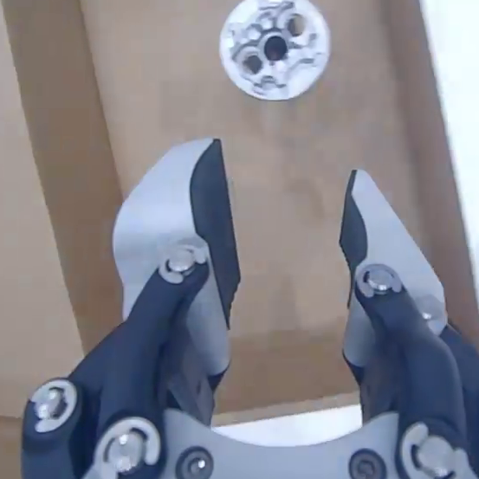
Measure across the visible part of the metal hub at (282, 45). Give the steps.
Actual size: about 6.7 cm
Opposite edges: (219, 45), (329, 45)
Size in pixels = 329 - 219 = 110 px
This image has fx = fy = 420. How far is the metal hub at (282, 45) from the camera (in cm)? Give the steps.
Distance = focal length * actual size / size in pixels = 420 * 6.7 / 110 = 25.6 cm
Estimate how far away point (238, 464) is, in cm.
6.3
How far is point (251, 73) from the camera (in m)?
0.255
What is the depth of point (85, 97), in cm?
27.4
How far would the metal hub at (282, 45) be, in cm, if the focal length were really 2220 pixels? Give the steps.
Distance = focal length * actual size / size in pixels = 2220 * 6.7 / 110 = 135.2 cm
